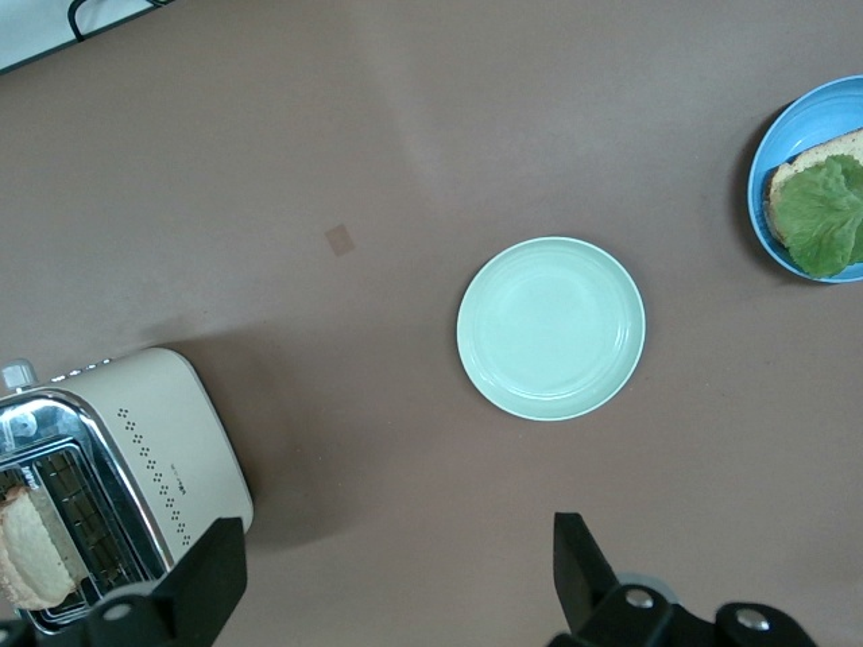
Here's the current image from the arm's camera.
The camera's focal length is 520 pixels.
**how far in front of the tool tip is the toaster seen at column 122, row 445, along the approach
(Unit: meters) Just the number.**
0.277

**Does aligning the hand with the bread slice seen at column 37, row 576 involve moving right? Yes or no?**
no

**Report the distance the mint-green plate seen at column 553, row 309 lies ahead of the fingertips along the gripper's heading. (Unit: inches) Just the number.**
16.1

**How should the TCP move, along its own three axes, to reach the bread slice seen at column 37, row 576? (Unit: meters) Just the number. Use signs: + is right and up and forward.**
[-0.313, -0.160, +0.243]

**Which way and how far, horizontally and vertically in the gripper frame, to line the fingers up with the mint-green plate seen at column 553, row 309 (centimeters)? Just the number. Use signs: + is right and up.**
[+13.7, +4.8]

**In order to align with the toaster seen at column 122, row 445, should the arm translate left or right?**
left

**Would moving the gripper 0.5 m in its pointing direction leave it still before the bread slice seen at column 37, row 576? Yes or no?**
no

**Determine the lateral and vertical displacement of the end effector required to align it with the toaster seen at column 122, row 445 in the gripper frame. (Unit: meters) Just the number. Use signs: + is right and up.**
[-0.260, -0.062]

